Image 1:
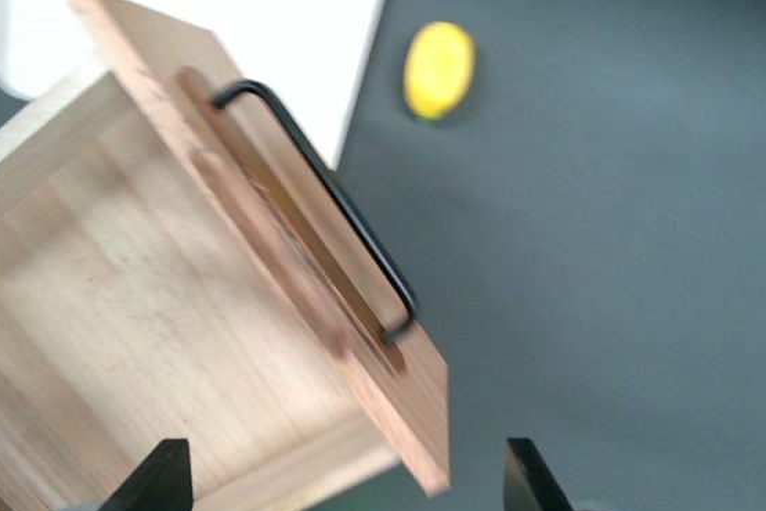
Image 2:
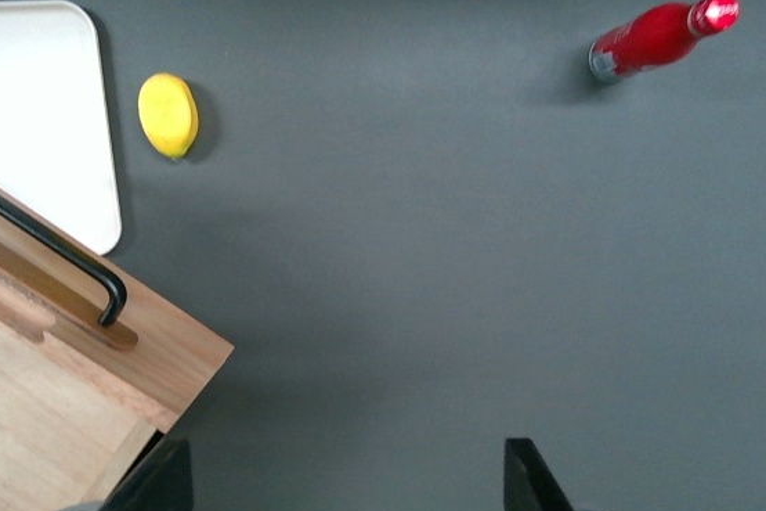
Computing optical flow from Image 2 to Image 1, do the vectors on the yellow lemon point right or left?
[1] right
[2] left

1

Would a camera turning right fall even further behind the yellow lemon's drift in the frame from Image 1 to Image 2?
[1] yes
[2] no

1

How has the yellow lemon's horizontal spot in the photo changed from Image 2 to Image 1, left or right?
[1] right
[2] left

1

